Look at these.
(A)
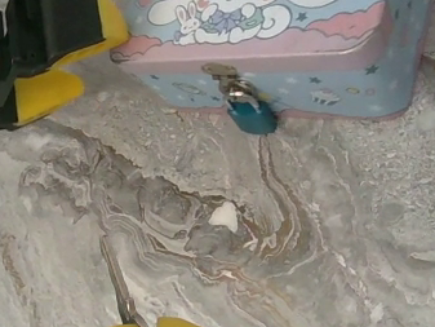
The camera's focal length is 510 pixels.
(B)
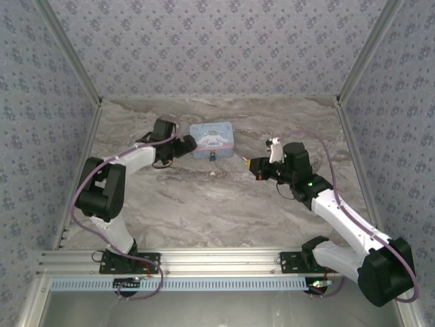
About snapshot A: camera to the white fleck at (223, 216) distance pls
About 32.5 centimetres from the camera.

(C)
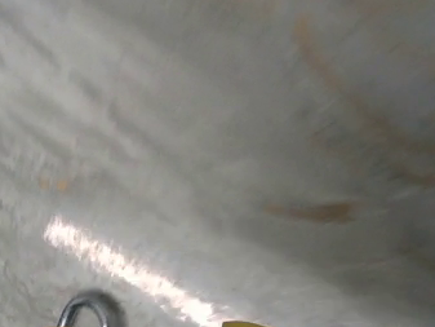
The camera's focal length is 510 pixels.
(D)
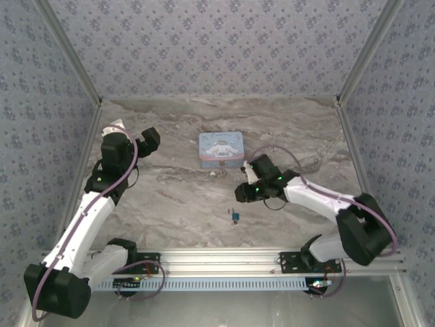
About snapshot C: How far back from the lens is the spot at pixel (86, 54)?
15.2 centimetres, roughly.

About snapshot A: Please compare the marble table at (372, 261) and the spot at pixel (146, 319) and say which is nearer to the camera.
Should be the marble table at (372, 261).

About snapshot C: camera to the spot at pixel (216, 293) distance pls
Around 14.6 centimetres.

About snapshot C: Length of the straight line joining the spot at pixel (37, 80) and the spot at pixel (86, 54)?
Around 2.1 centimetres, point to point.

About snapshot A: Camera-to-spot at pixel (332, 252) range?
Roughly 28.3 centimetres from the viewpoint.

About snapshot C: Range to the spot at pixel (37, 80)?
Its depth is about 15.8 centimetres.

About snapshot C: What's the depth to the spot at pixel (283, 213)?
13.9 centimetres or so.

